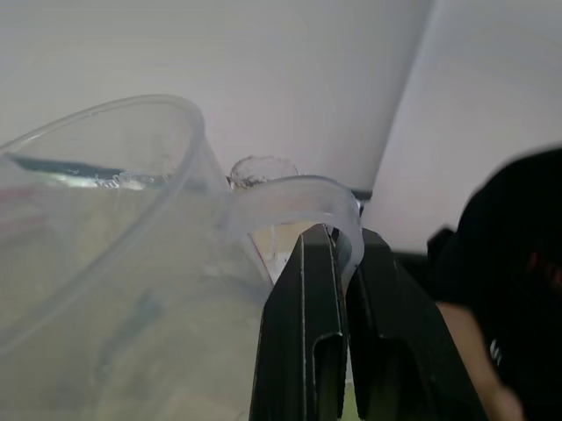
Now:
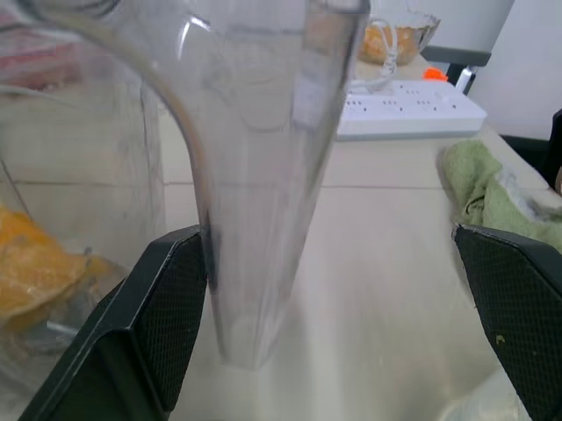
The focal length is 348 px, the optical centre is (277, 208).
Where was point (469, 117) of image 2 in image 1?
hidden
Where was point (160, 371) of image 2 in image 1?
on the gripper
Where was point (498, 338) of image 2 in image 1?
on the gripper
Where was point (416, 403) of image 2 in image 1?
out of view
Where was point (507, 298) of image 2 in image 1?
on the gripper
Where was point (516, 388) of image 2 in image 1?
on the gripper
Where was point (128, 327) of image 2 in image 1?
on the gripper
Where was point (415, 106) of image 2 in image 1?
hidden
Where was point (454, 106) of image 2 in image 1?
hidden
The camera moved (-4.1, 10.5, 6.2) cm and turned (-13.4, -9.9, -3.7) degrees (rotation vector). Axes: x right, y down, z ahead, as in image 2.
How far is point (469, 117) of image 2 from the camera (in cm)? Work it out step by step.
In image 1: hidden, so can't triangulate
Depth ≈ 37.1 cm
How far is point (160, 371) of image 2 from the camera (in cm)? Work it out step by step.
In image 1: it moves with the camera, so can't triangulate
Depth ≈ 6.3 cm
